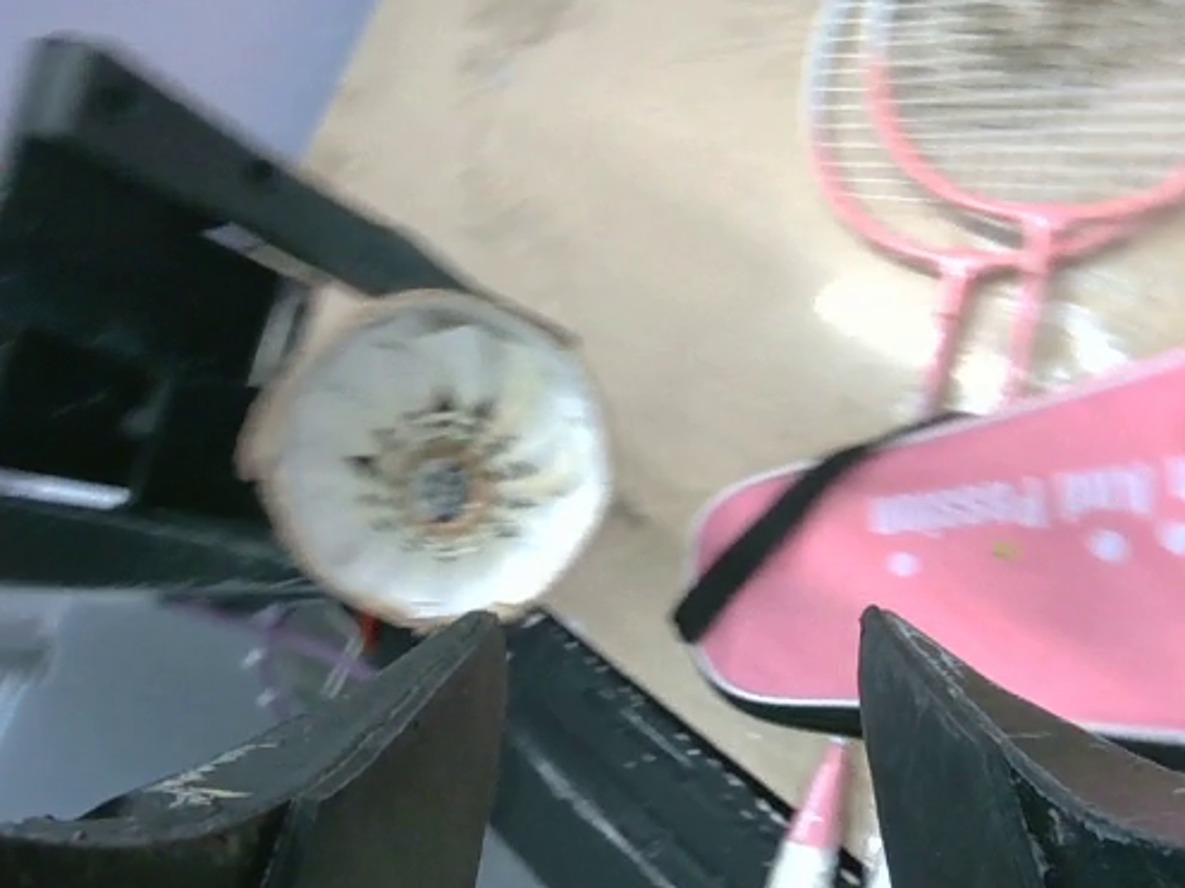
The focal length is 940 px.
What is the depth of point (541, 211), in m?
0.561
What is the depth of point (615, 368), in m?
0.516
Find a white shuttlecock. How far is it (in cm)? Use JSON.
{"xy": [426, 461], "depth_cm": 20.4}
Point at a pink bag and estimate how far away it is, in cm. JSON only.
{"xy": [1176, 550], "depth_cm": 33.9}
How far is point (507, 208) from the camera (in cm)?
57.5
